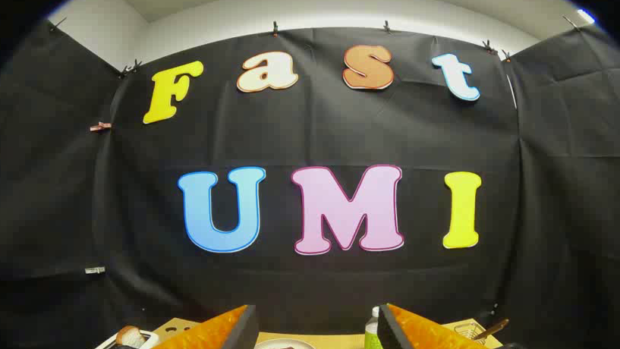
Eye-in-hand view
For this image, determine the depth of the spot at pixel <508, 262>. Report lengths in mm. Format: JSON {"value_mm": 684}
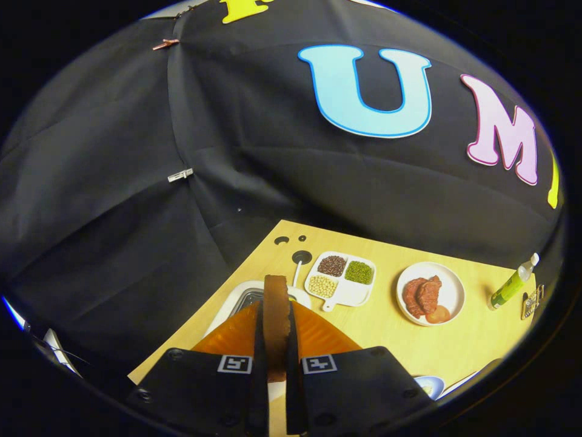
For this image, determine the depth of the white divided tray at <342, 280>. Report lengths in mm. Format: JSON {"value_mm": 425}
